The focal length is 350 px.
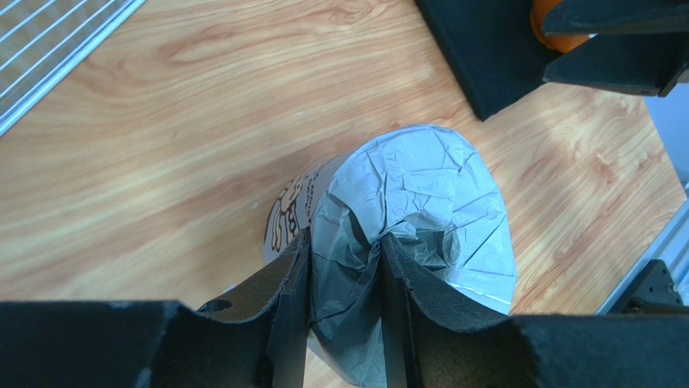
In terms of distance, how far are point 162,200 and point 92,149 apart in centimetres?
4.6

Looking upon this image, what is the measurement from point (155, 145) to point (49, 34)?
0.074 m

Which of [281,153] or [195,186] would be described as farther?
[281,153]

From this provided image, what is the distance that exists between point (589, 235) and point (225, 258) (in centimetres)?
37.3

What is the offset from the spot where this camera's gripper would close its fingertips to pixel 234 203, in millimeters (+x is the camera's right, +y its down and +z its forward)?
(-72, -15, 73)

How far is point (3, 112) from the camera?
0.174 m

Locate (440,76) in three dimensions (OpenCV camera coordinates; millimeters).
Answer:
(83, -110, 319)

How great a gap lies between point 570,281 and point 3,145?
451 mm

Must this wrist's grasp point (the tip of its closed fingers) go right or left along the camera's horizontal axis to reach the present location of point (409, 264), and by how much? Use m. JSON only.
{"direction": "right", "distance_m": 0.019}

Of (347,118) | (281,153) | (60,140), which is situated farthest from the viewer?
(347,118)

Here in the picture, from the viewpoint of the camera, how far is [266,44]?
0.816 feet

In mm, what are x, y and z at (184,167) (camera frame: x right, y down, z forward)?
(-100, -18, 212)

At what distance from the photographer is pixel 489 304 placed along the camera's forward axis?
0.513ft

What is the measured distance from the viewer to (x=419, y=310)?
0.228 ft

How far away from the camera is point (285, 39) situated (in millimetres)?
256

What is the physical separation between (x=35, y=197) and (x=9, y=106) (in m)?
0.047

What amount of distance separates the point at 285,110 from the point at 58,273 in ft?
0.527

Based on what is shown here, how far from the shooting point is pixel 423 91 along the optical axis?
307mm

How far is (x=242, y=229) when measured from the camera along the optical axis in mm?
221

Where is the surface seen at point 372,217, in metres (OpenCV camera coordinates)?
(0.008, 0.008, 0.129)

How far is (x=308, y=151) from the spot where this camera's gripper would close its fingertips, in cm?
11.6

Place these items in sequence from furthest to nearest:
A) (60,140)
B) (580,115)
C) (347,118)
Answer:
(580,115)
(347,118)
(60,140)

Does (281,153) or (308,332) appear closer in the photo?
(308,332)

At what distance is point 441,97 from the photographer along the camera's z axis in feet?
1.034

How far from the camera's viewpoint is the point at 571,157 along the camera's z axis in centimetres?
38.5

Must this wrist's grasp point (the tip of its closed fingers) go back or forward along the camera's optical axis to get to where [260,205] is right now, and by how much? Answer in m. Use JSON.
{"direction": "forward", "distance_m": 0.080}

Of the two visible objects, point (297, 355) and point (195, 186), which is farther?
point (195, 186)
